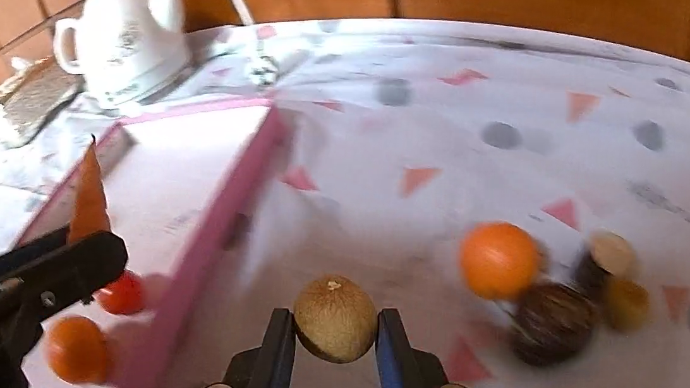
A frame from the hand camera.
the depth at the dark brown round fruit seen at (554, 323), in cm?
14.9cm
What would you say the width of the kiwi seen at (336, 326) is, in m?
0.028m
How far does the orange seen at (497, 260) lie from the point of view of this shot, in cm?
17.1cm
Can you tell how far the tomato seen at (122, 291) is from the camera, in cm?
19.7cm
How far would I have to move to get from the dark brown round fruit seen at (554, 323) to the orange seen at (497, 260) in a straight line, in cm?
4.1cm
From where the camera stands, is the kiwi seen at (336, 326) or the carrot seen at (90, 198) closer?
the kiwi
